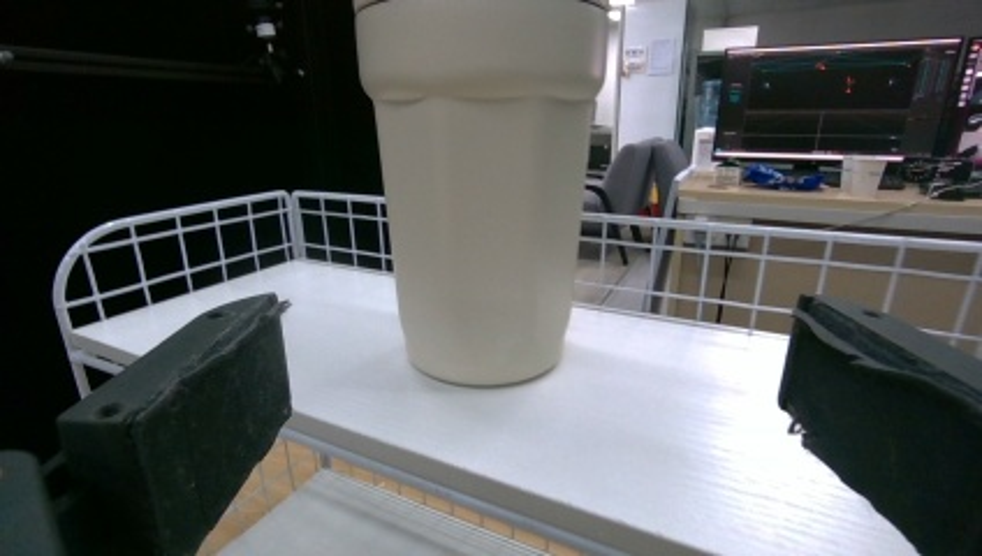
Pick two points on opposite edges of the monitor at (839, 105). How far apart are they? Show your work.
Actual span ≈ 31.9 cm
Opposite edges: (839, 45), (839, 151)
Span in the image = 151 - 45 = 106 px
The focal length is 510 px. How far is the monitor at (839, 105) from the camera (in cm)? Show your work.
Distance = focal length * actual span / span in the image = 510 * 31.9 / 106 = 153.5 cm
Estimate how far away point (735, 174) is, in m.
1.508
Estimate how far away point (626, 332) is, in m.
0.247
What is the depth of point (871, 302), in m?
1.292
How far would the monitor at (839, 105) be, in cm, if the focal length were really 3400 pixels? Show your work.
Distance = focal length * actual span / span in the image = 3400 * 31.9 / 106 = 1023.2 cm
